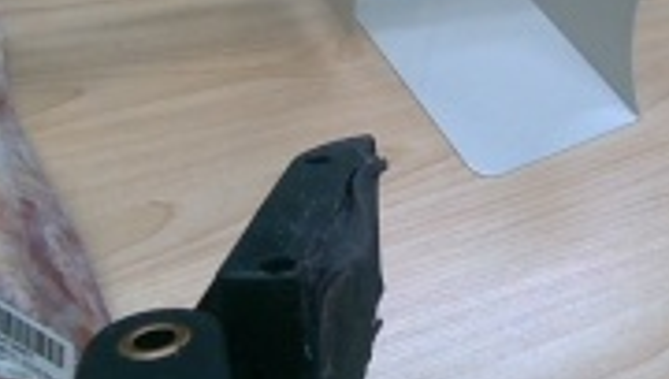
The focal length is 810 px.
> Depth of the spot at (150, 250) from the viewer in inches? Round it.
11
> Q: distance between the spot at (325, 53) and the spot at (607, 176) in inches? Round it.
5
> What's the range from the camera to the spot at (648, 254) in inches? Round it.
11
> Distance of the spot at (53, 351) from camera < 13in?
Yep
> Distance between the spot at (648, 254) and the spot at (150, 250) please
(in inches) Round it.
7
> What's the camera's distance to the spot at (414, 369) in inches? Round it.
10
